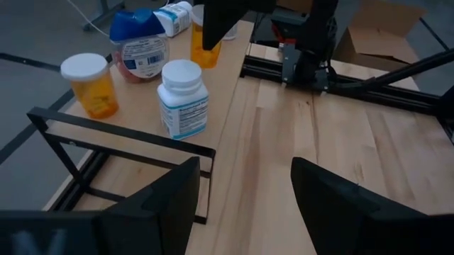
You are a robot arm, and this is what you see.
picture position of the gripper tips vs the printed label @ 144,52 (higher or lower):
lower
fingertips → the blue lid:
260 mm
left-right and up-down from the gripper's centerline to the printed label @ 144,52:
left: 123 mm, up: 48 mm
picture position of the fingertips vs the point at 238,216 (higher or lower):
higher
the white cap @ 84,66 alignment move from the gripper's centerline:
left: 164 mm, up: 36 mm
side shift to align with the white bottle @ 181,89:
left: 56 mm
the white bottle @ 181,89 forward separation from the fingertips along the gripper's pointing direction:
127 mm
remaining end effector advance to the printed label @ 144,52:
225 mm
